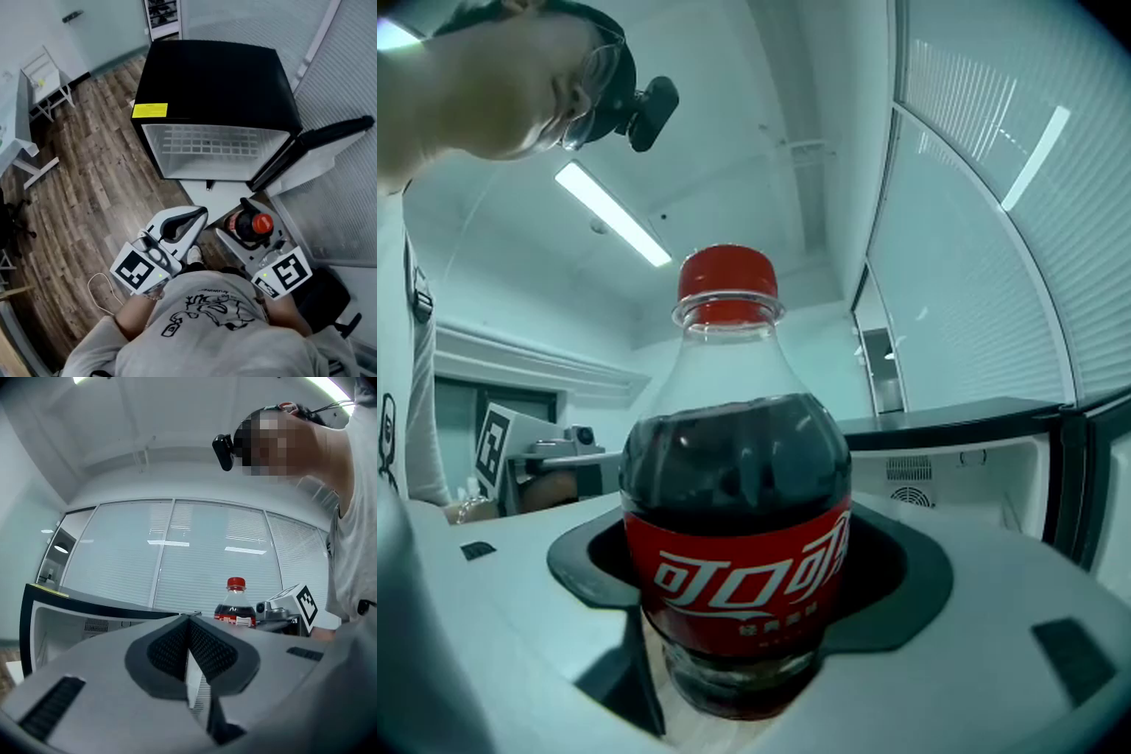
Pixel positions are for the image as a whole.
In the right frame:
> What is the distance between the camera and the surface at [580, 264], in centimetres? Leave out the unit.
208.8
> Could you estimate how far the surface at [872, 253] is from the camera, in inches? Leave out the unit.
56.2
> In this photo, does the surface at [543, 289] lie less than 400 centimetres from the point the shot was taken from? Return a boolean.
True
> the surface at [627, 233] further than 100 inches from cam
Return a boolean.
False
